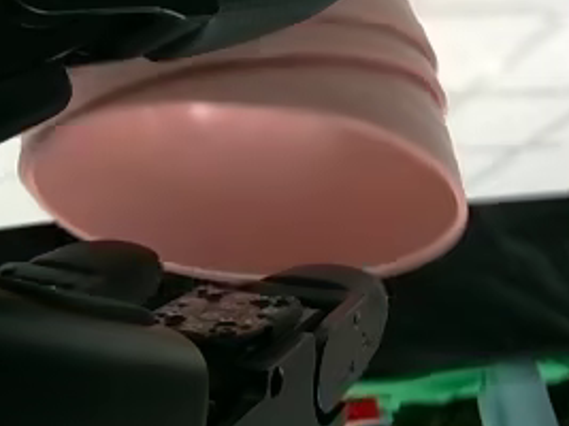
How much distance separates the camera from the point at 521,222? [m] 0.983 metres
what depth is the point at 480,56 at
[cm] 41.2 centimetres
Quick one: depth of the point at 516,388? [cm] 99.3 centimetres
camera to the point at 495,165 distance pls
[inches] 24.5 inches
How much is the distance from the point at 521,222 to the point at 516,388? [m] 0.189 metres
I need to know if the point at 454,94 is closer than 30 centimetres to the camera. No
